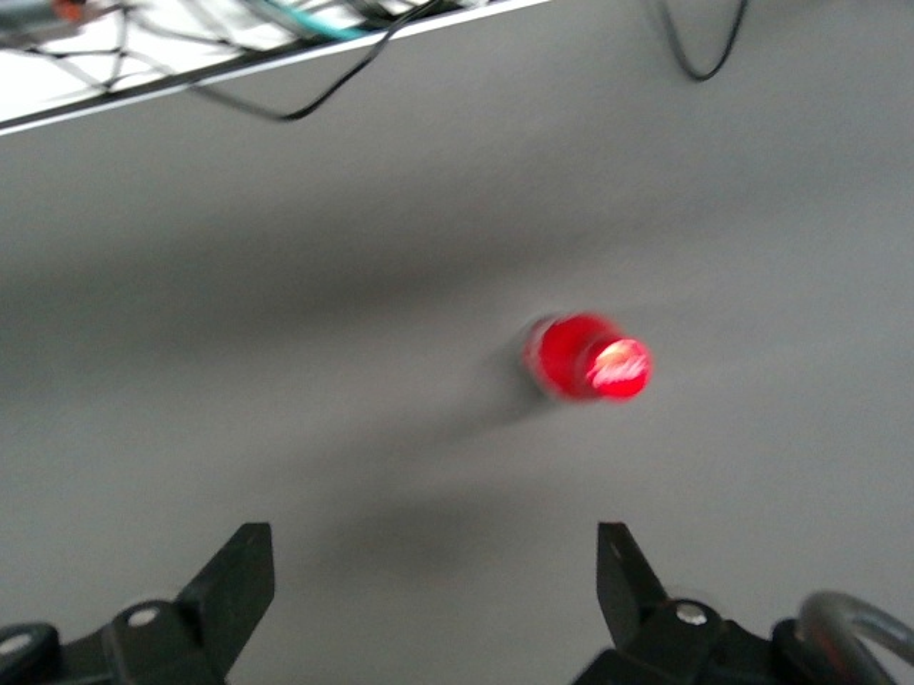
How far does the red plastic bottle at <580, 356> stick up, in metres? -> It's 0.174 m tall.
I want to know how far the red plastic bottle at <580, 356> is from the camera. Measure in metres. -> I'd say 0.266 m.
